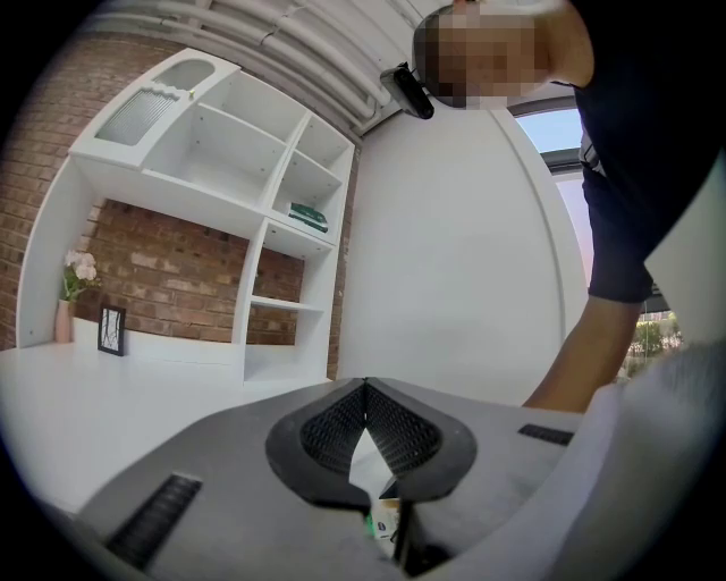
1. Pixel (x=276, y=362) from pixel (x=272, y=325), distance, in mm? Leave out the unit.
197
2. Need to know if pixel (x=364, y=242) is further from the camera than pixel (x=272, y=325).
yep
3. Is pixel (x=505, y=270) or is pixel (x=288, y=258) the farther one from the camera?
pixel (x=288, y=258)
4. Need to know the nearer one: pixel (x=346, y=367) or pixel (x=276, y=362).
pixel (x=276, y=362)
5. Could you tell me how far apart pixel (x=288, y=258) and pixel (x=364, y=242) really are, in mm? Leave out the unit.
488
